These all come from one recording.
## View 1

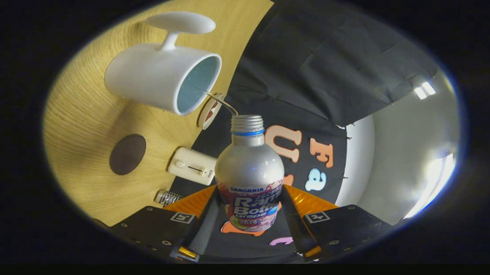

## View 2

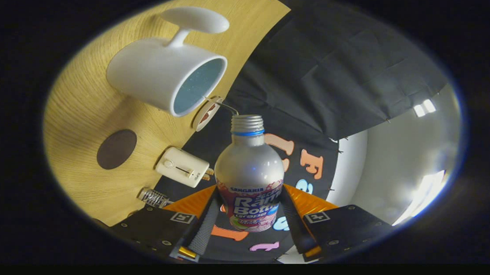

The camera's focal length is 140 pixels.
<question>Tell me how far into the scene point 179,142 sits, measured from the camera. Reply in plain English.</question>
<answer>Relative to the camera, point 179,142 sits at a depth of 55.7 cm.</answer>
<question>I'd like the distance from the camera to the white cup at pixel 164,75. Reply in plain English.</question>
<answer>From where the picture was taken, the white cup at pixel 164,75 is about 5.2 cm away.</answer>
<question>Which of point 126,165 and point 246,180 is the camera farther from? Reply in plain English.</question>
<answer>When point 126,165 and point 246,180 are compared by camera distance, the farther is point 126,165.</answer>
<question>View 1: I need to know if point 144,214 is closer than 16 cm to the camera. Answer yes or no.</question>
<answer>yes</answer>
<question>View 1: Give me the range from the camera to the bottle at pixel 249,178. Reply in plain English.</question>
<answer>The bottle at pixel 249,178 lies at roughly 10.4 cm from the camera.</answer>
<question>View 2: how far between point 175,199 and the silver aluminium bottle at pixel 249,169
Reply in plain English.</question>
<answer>A string stretched from point 175,199 to the silver aluminium bottle at pixel 249,169 would measure 77.2 cm.</answer>
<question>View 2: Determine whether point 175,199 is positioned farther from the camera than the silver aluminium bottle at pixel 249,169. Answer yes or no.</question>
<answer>yes</answer>
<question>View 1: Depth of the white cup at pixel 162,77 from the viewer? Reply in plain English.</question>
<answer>The camera sees the white cup at pixel 162,77 at a depth of 5.4 cm.</answer>
